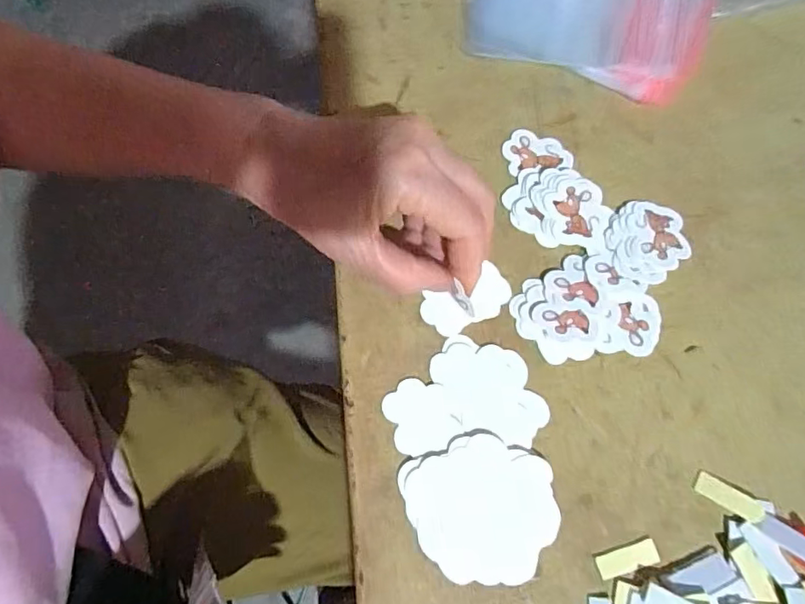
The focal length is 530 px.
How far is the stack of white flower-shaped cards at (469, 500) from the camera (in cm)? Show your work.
Endpoints: (405, 511), (560, 512)
True size ≈ 7.3 cm
Apparent size = √((560 − 405)² + (512 − 511)²) = 155 px
Depth = focal length × true size / apparent size = 530 × 7.3 / 155 = 25.0 cm
